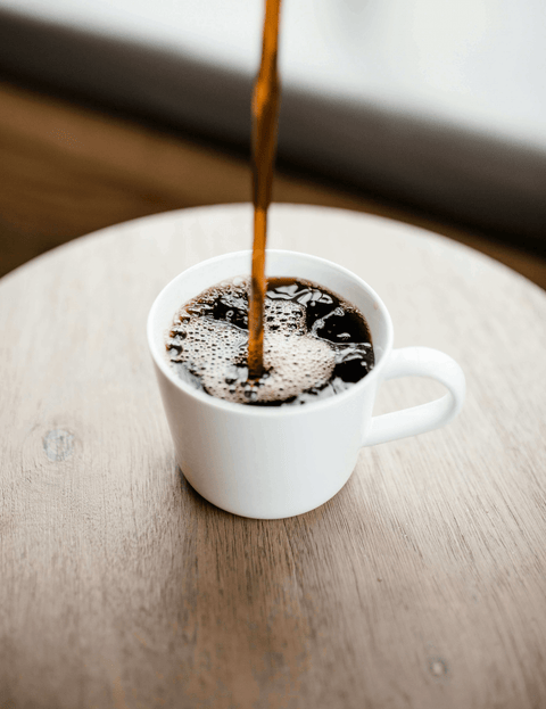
| depth of the mug rim (centimeters) | 31 |
| estimated 3D distance, the mug handle at (423, 411) to the mug rim at (270, 409) (centimeters) | 7 |
| the mug handle camera range (centimeters) | 35 |
